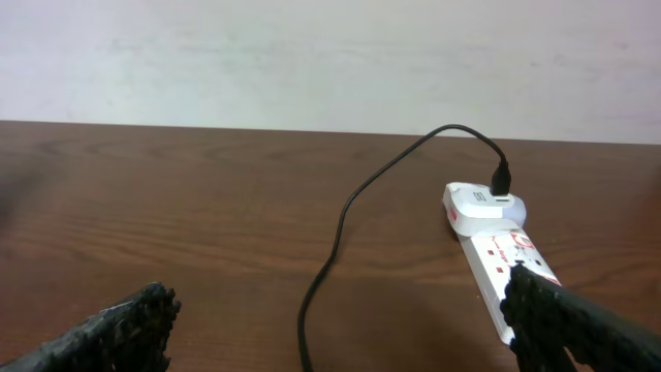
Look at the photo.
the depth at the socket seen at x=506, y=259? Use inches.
12in
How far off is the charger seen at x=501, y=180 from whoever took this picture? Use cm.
33cm
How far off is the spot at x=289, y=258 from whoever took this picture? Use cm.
34cm
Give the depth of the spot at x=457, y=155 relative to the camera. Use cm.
54cm
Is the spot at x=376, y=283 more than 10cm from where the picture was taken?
Yes
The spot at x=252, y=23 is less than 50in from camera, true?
Yes
